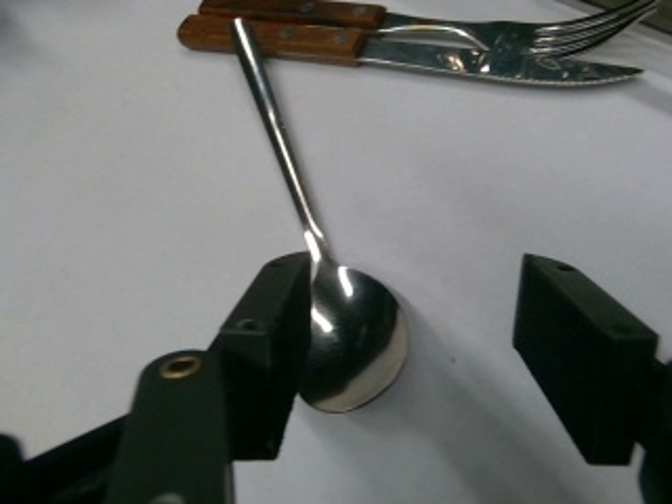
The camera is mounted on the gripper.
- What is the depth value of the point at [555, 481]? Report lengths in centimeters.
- 10.7 centimeters.
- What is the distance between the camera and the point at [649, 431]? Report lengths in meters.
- 0.063 meters.
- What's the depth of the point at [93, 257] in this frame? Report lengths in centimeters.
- 18.4 centimeters.
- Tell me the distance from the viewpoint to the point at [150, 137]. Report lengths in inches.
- 8.2 inches.
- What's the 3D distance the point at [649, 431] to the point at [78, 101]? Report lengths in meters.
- 0.266 meters.
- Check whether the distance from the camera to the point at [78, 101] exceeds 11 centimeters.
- Yes.
